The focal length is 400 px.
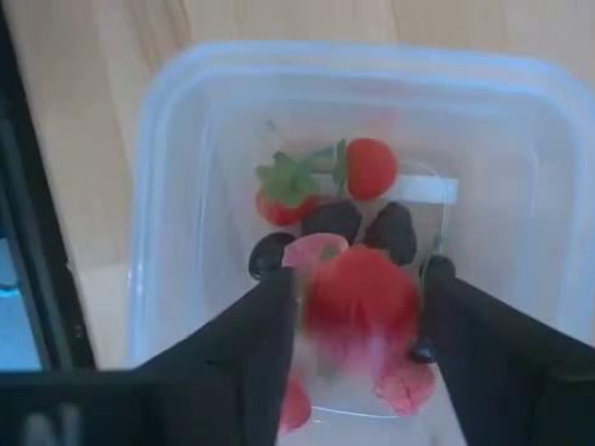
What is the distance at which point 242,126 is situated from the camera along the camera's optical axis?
19.4 centimetres

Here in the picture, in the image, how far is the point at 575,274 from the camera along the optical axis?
16.8 centimetres

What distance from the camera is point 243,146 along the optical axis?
0.20 m

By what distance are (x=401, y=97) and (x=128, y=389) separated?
0.560 ft

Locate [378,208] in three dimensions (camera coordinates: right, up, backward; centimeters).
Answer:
(3.5, 0.6, -17.1)

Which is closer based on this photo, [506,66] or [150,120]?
[506,66]

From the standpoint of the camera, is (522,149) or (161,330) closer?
(522,149)

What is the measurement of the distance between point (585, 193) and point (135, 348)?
229mm

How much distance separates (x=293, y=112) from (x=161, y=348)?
0.447ft

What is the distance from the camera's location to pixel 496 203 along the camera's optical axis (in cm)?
17.3

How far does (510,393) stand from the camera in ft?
0.21

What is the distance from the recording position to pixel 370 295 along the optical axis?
10.8 centimetres

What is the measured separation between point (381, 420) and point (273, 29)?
0.636 feet

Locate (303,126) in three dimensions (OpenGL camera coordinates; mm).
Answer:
(3, 45, -188)

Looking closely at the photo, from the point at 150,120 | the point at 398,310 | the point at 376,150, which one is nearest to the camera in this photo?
the point at 398,310

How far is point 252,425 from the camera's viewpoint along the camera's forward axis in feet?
0.22

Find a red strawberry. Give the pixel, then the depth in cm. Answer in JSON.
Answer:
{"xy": [361, 301], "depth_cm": 10.8}

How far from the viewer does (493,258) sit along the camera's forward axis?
175mm
